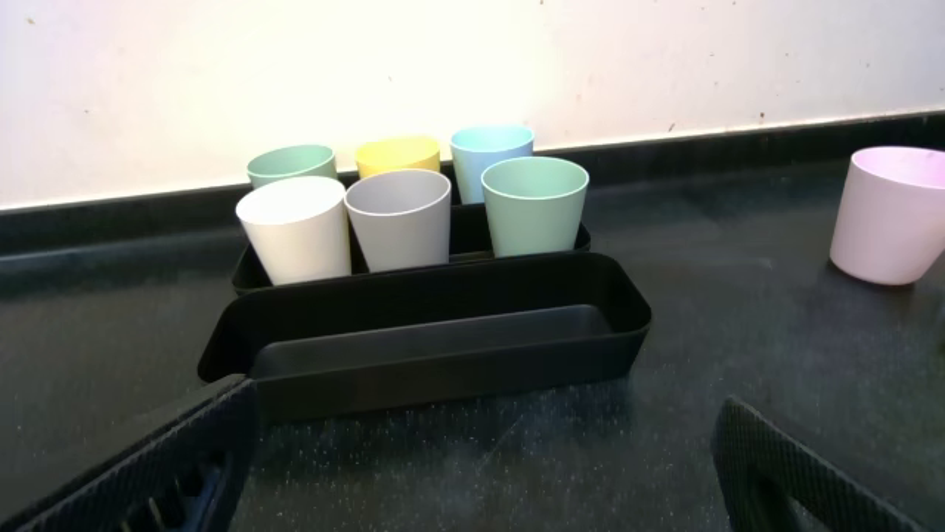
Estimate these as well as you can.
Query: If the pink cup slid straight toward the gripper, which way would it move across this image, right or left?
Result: left
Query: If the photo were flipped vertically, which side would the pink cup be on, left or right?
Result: right
